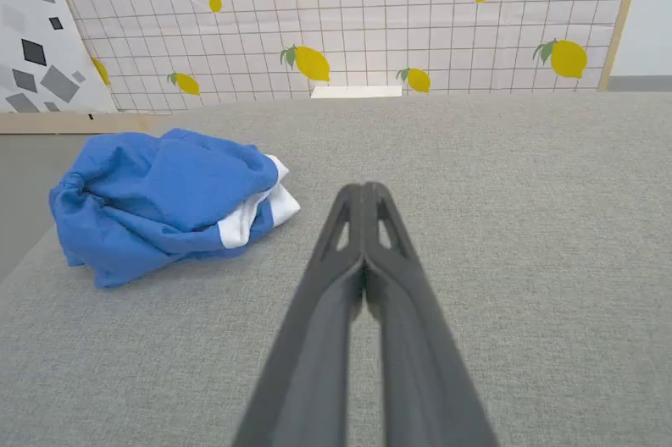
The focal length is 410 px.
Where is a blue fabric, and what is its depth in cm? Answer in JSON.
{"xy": [147, 191], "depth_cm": 26.3}
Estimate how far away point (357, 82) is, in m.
1.001
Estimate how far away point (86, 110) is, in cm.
113.5
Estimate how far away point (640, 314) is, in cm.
23.2
